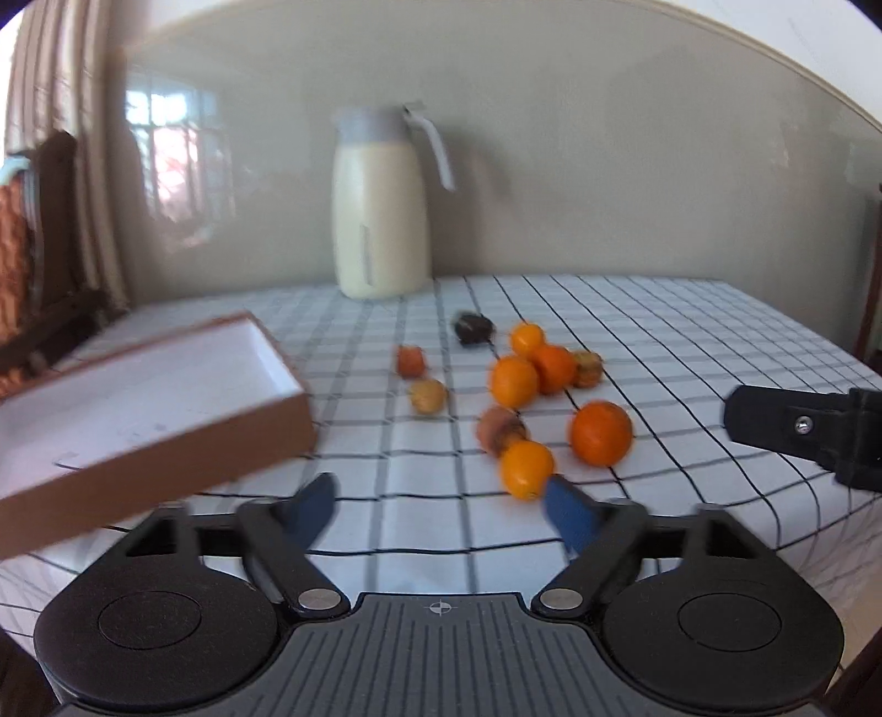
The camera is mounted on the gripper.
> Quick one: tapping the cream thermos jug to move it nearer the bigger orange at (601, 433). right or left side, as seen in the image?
Left
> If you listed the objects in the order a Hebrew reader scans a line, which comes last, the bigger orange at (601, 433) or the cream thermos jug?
The cream thermos jug
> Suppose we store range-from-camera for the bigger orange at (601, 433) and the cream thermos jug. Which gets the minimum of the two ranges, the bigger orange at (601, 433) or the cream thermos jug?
The bigger orange
